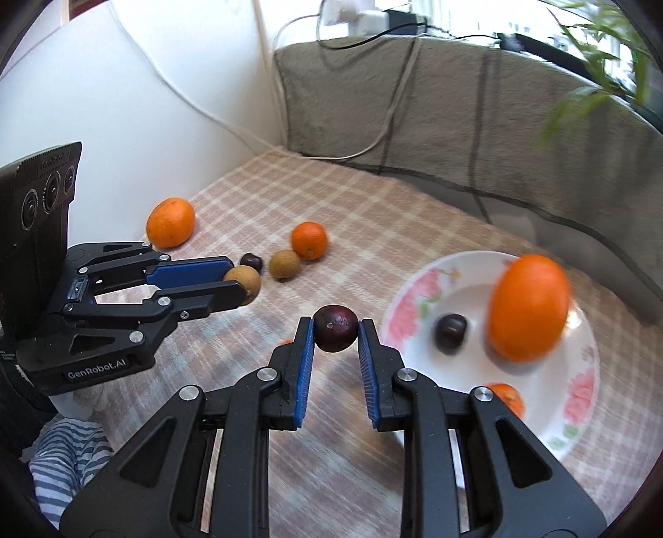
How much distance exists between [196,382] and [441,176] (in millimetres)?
341

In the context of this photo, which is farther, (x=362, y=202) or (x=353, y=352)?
(x=362, y=202)

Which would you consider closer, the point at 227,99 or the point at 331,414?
the point at 331,414

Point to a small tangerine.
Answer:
(507, 397)

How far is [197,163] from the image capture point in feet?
1.153

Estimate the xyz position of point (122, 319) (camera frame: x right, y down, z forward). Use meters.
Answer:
(-0.101, 0.028, 0.089)

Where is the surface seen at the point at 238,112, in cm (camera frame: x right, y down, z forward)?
(-16.0, -25.3, 35.8)

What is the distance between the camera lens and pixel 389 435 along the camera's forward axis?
13.5cm

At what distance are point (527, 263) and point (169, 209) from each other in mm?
365

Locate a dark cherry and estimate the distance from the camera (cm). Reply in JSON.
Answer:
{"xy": [335, 327], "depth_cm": 11.3}

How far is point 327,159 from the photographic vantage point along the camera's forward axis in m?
0.403

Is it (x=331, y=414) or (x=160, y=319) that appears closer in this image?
(x=160, y=319)

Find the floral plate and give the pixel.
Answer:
(580,414)

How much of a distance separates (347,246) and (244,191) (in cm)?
20.0

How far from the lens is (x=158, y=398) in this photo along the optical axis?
15.8 cm

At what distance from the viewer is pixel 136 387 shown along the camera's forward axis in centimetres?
16.3

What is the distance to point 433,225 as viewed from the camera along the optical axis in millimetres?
261

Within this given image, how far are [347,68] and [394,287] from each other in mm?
281

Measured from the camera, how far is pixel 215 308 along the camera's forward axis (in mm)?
133

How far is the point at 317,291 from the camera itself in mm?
222
